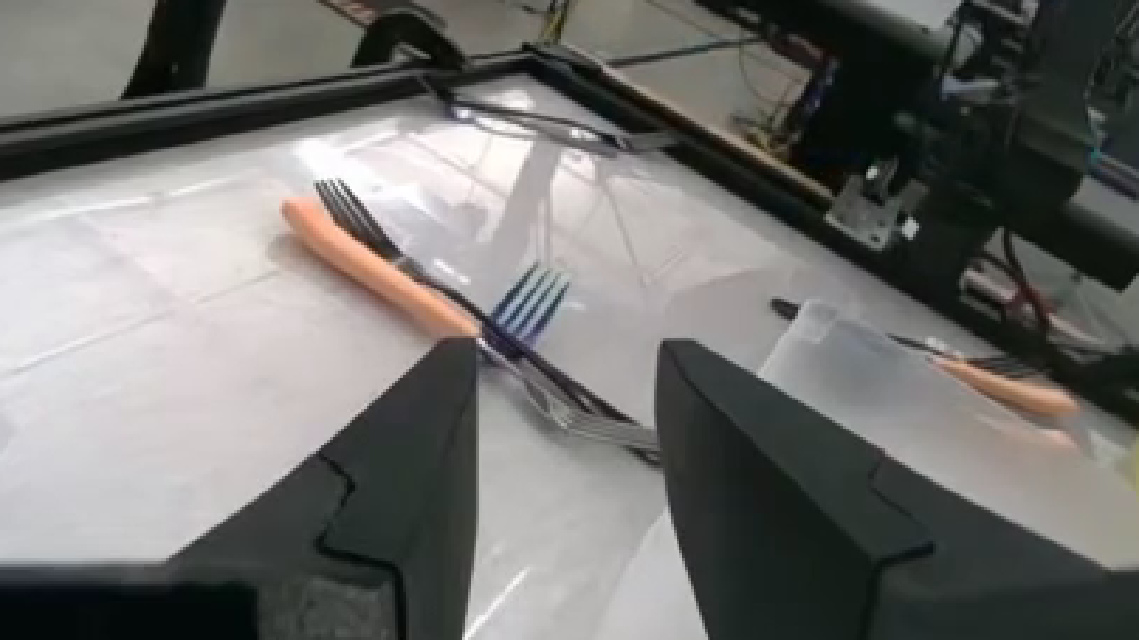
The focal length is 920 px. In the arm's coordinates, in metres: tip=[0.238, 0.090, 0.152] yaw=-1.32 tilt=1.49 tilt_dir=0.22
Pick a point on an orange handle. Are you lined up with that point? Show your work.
Orange handle: at (322, 235)
Spot straight below the gripper: below the image
Offset right in the image ≈ -0.036 m
Offset up in the image ≈ 0.280 m
Image right, in the arm's axes = (cos(yaw), sin(yaw)) = (cos(-1.32), sin(-1.32)) = (0.248, -0.969)
Image up, in the arm's axes = (-sin(yaw), cos(yaw)) = (0.969, 0.248)
Move = offset right × image right + offset up × image up = -0.036 × (0.248, -0.969) + 0.280 × (0.969, 0.248) = (0.262, 0.104) m
Goal = tip + move = (0.238, 0.090) + (0.262, 0.104) = (0.500, 0.194) m
Length of the move = √(0.262² + 0.104²) = 0.282 m
Lined up (within 0.02 m)? 0.282 ≥ 0.02, so no
